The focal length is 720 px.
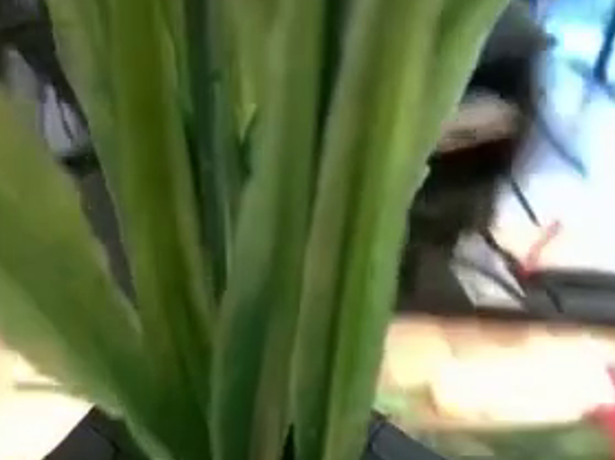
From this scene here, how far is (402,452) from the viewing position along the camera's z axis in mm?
71

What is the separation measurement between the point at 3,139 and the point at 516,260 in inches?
26.54

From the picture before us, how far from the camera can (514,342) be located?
61.8 cm

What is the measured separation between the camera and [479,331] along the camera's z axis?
622 millimetres

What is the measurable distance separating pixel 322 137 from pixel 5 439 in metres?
0.42

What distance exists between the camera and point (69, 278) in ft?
0.23

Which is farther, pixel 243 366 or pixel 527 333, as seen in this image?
pixel 527 333

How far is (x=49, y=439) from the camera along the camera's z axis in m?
0.43

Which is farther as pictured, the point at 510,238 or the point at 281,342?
the point at 510,238

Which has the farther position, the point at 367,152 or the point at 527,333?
the point at 527,333

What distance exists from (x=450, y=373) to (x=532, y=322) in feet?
0.41

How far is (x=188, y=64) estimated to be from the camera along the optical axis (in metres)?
0.07

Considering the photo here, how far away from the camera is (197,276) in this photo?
0.07 metres

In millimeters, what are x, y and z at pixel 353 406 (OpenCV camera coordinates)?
(4, 18, 73)

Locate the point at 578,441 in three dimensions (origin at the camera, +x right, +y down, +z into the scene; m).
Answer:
(0.167, 0.134, 0.491)

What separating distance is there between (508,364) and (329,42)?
1.820 ft

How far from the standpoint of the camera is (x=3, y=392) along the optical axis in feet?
1.49

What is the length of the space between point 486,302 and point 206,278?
580 millimetres

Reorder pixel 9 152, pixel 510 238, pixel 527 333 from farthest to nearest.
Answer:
pixel 510 238, pixel 527 333, pixel 9 152

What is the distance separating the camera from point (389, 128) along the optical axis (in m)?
0.07

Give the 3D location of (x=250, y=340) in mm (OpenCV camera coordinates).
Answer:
(-6, 11, 72)

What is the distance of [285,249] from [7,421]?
42.7 cm

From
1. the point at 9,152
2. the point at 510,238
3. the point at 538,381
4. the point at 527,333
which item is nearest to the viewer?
the point at 9,152
